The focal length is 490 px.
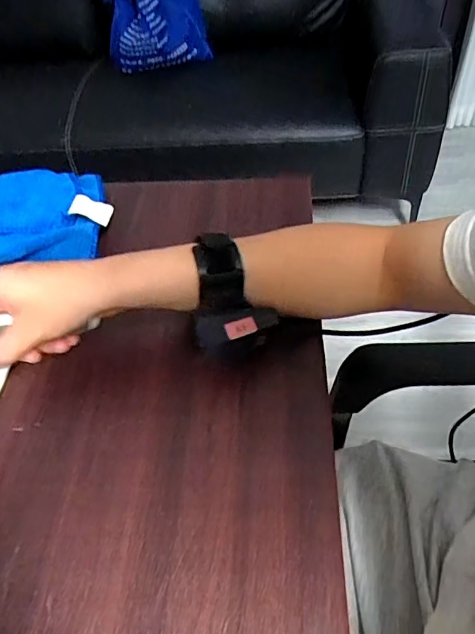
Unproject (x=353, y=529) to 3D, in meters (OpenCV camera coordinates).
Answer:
(0.118, 0.214, 0.497)

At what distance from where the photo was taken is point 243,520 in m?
0.320

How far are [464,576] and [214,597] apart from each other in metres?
0.261

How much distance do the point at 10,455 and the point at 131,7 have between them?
4.371 feet

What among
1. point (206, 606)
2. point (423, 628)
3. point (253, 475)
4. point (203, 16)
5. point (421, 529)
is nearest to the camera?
point (206, 606)

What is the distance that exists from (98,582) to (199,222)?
400mm

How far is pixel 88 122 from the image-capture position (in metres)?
1.328

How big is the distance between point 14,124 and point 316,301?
162.7 centimetres

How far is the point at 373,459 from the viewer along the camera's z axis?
56.5cm

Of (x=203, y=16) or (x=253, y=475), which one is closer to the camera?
(x=253, y=475)

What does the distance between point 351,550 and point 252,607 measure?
0.240m

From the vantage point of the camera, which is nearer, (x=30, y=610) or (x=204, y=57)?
(x=30, y=610)

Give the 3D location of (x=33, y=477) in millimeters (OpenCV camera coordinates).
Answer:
(-143, 113, 353)

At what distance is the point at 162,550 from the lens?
0.313m

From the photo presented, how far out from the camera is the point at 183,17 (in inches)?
52.23

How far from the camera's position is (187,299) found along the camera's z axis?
0.374m

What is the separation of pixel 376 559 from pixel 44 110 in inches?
65.64

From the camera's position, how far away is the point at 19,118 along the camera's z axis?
1.654 metres

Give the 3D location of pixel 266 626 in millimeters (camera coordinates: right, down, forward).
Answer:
(17, 175, 282)

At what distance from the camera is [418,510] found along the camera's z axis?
508 millimetres

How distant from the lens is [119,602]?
0.972ft

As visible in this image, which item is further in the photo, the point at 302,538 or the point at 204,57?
the point at 204,57

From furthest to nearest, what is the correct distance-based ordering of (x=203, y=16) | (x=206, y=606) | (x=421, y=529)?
(x=203, y=16) → (x=421, y=529) → (x=206, y=606)
